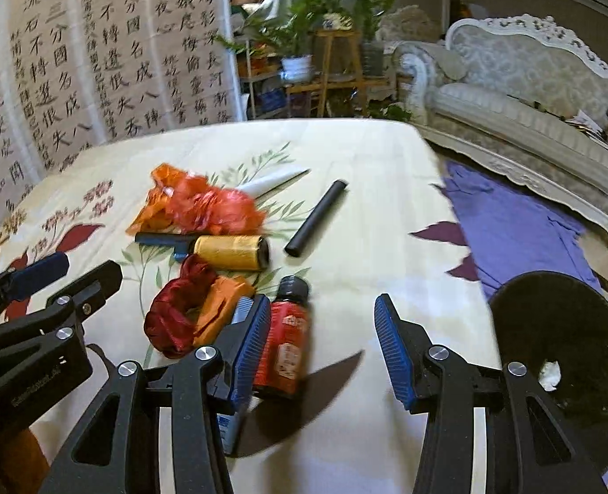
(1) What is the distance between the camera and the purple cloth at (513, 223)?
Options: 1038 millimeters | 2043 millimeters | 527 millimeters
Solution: 1038 millimeters
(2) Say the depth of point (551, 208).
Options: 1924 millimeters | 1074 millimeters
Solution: 1074 millimeters
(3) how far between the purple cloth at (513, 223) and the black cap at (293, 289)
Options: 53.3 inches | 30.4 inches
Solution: 53.3 inches
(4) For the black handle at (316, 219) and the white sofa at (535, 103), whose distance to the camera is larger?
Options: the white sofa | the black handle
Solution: the white sofa
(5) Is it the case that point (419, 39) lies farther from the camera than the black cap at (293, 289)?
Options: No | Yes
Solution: Yes
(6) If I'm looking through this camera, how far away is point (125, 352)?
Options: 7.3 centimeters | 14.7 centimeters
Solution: 14.7 centimeters
